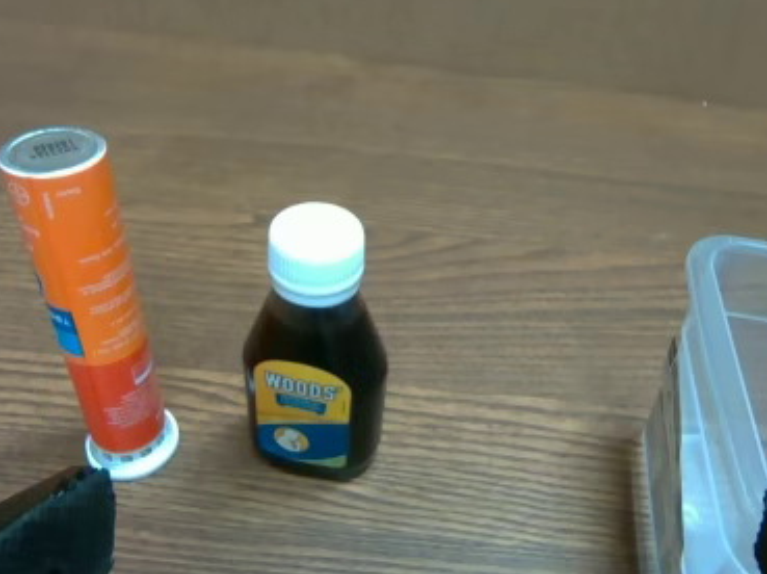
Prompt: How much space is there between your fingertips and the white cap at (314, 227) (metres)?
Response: 0.127 m

